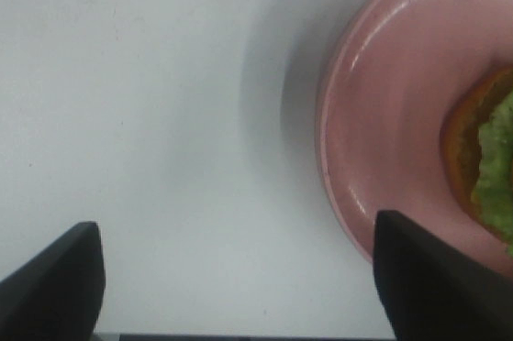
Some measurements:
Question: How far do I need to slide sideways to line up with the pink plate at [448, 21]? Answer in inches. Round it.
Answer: Looks like 5 inches right.

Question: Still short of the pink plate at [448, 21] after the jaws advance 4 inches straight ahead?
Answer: Yes.

